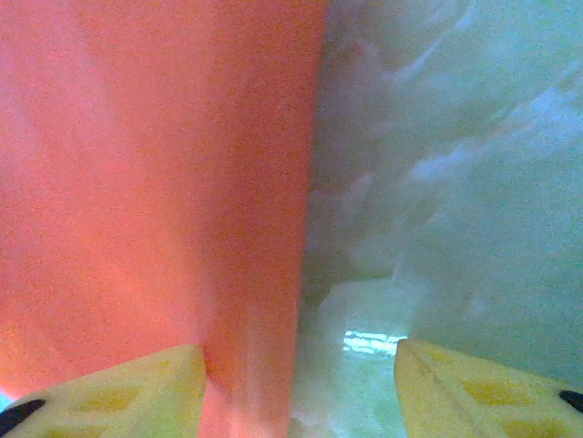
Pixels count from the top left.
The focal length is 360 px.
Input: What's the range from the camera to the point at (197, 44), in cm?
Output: That's 10.5 centimeters.
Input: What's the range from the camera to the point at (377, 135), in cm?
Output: That's 9.1 centimeters.
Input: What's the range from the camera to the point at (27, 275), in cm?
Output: That's 14.9 centimeters.
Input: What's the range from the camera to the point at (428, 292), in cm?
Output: That's 9.3 centimeters.
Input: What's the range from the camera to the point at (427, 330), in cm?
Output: That's 9.6 centimeters.
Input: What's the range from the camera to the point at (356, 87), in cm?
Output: That's 9.0 centimeters.
